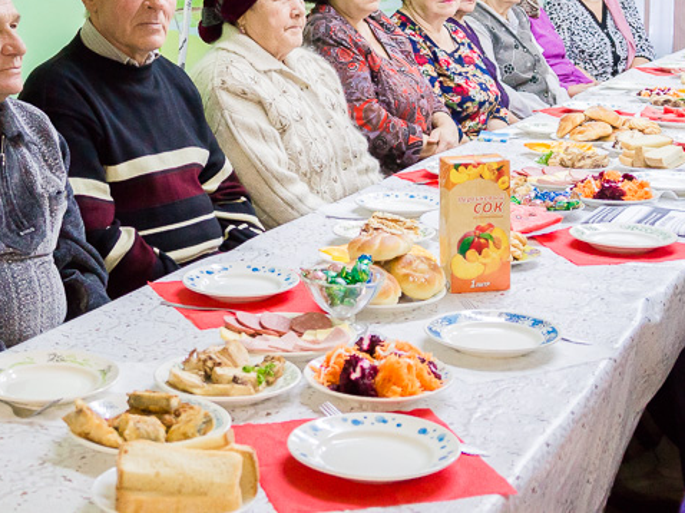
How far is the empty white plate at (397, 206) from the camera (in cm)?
247.5
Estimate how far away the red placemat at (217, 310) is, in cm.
179.8
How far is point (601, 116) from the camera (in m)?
3.363
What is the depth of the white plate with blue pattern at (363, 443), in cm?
118.8
